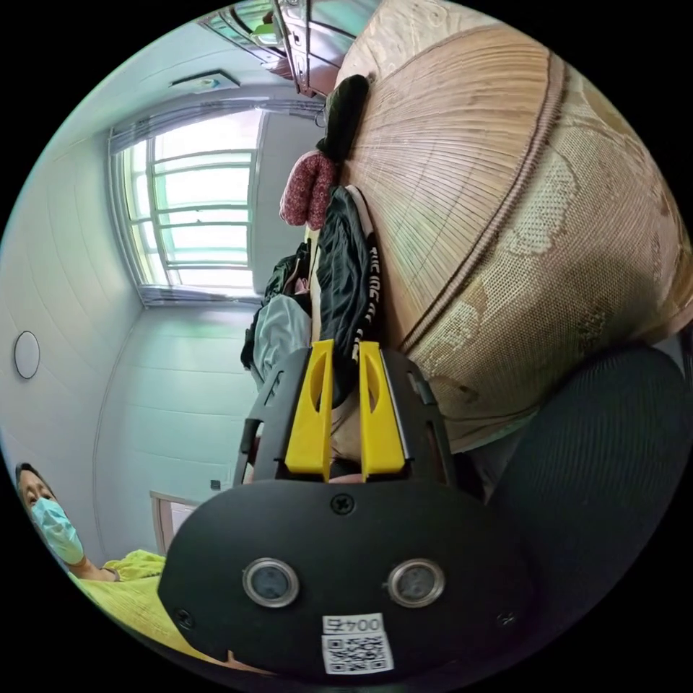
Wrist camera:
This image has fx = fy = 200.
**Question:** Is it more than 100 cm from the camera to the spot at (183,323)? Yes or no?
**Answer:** yes

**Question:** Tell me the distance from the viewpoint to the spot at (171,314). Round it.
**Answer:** Approximately 244 cm.

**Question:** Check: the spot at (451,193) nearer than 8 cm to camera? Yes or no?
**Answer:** no

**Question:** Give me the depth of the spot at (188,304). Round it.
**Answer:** About 256 cm from the camera.

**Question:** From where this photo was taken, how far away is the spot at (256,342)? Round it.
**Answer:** The camera is 109 cm from the spot at (256,342).

